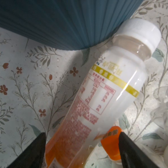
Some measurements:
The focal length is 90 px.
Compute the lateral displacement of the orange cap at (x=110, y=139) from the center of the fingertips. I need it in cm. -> Right by 3.3 cm
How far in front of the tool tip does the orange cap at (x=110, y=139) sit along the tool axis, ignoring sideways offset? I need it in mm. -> 8 mm
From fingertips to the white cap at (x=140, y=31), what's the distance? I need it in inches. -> 4.2 in
